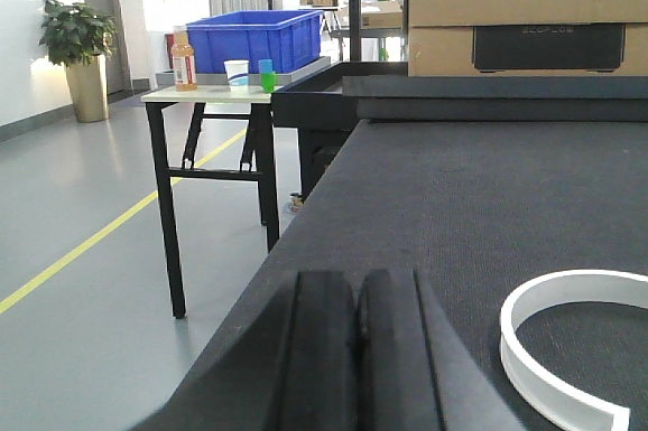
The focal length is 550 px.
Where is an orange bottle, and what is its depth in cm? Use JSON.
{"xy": [182, 61], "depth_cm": 166.6}
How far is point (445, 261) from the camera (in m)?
0.502
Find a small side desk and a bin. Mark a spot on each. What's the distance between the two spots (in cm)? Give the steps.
Small side desk: pixel (212, 95), depth: about 160.7 cm
Bin: pixel (252, 39), depth: about 169.4 cm
Gap across the image: about 20.7 cm
Depth gap = 169.4 - 160.7 = 8.7 cm
Straight-line distance = sqrt(gap across the image^2 + depth gap^2) = sqrt(20.7^2 + 8.7^2) = 22.5 cm
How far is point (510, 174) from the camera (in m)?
0.712
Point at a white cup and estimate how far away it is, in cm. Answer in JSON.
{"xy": [235, 72], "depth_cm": 162.8}
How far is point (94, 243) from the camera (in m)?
2.483
